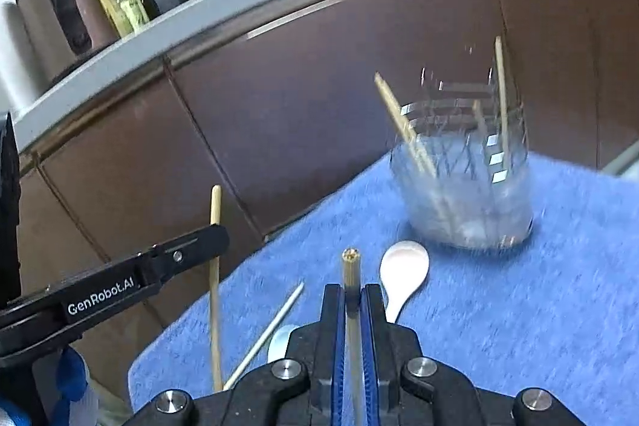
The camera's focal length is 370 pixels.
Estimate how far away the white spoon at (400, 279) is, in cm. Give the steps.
Real size ≈ 4.7 cm
Edge pixels: (380, 265), (416, 291)
Apparent size = √((416 - 380)² + (291 - 265)²) = 44 px
Distance = focal length × real size / apparent size = 370 × 4.7 / 44 = 39.5 cm
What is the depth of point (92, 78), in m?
0.402
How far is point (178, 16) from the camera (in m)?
0.416
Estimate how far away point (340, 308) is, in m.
0.113
